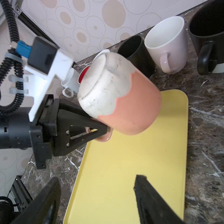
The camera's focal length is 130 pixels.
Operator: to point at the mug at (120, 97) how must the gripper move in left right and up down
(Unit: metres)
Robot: right 0.027, up 0.037
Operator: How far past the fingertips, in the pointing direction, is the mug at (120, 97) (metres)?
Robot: 0.070
